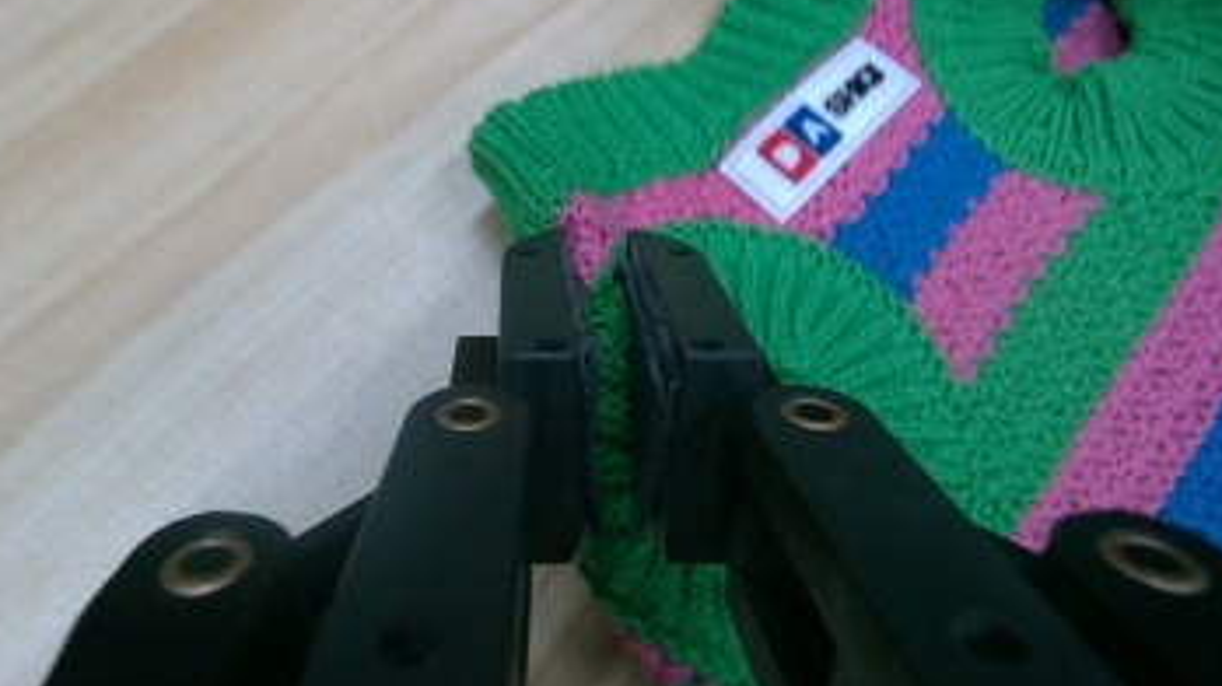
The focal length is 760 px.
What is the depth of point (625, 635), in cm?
8.8
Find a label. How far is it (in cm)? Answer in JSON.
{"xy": [817, 124], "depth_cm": 11.8}
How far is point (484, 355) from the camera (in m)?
0.090
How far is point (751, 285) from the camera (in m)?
0.104
